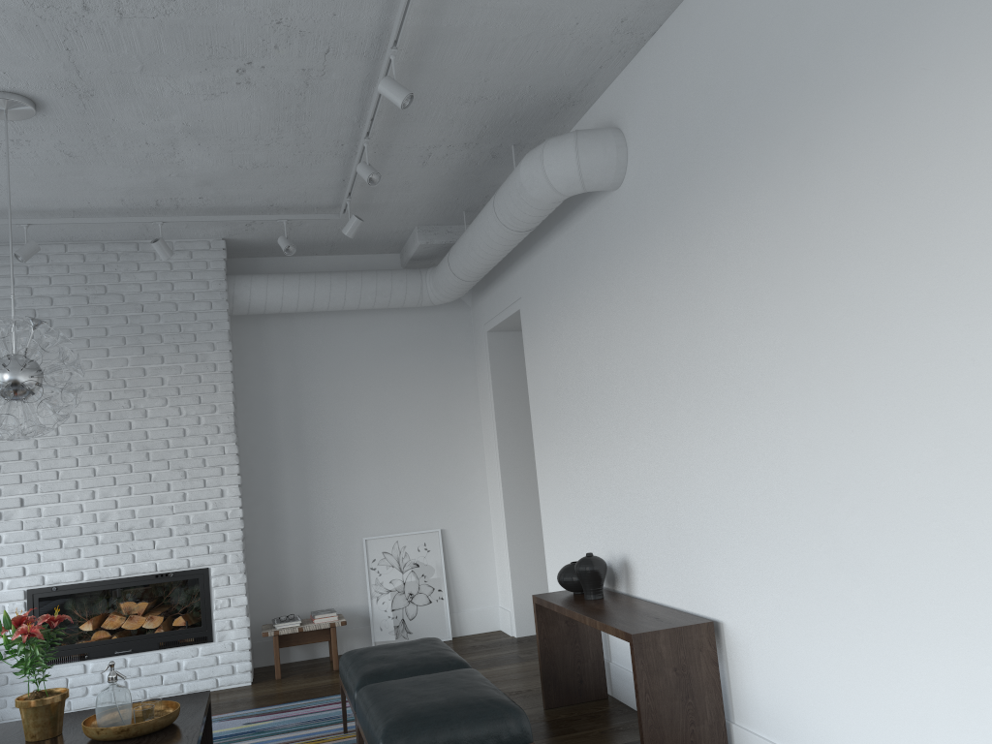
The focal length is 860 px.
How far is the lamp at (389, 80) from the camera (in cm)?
364.7
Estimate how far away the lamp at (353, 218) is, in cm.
551.0
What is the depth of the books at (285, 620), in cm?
636.6
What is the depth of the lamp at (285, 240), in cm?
580.3
